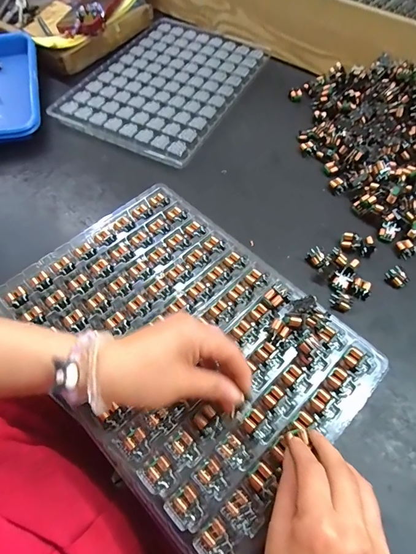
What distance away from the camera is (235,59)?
61.6cm

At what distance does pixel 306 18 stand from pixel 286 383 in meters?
0.60

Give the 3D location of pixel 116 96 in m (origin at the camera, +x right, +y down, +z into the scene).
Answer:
(-0.148, -0.292, 0.549)

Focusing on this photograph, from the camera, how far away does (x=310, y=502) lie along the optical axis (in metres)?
0.21

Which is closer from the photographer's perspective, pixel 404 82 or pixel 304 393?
pixel 304 393

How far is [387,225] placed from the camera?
43.0cm

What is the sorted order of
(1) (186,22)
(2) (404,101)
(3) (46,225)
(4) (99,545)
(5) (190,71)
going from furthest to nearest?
(1) (186,22) > (5) (190,71) > (2) (404,101) > (3) (46,225) > (4) (99,545)

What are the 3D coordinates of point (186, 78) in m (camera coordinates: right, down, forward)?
(-0.038, -0.343, 0.585)

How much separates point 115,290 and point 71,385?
6.05 inches

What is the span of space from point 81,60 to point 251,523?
28.57 inches

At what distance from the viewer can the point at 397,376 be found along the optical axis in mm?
348

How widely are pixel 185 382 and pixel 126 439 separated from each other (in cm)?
10.3

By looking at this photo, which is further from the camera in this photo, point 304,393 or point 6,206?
point 6,206

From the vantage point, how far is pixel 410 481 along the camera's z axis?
0.30m

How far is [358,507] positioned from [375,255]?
29.4cm

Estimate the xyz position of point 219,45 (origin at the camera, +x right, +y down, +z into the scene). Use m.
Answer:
(0.021, -0.435, 0.636)

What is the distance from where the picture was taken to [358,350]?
0.33 meters

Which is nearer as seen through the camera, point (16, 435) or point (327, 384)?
point (327, 384)

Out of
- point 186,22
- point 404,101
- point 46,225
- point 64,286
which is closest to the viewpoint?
point 64,286

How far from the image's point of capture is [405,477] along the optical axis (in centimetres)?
30.1

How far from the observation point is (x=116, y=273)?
1.216 feet

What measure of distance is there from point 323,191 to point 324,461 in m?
0.35

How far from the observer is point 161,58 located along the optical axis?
24.08 inches
